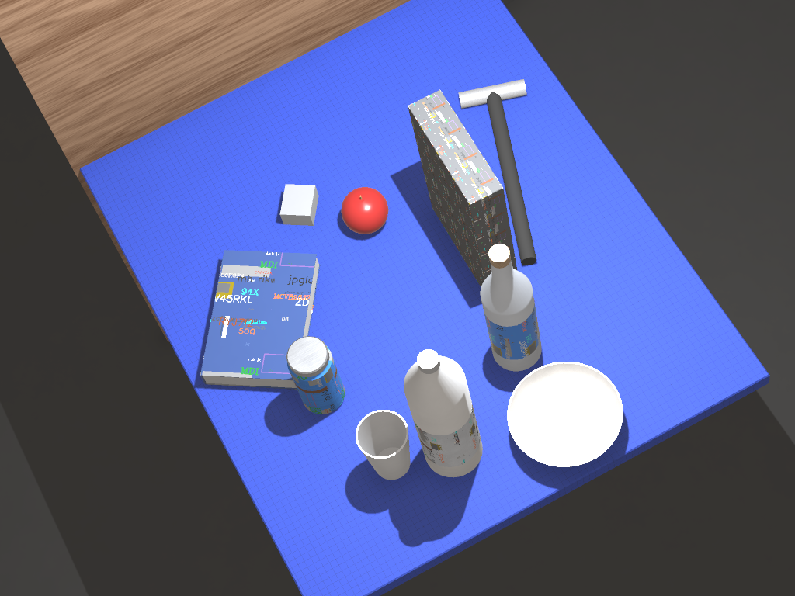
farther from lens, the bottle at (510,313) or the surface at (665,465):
The surface at (665,465)
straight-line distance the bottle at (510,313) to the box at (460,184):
0.7 ft
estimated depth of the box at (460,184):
8.7 ft
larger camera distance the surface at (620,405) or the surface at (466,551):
The surface at (466,551)
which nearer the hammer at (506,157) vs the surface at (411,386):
The surface at (411,386)
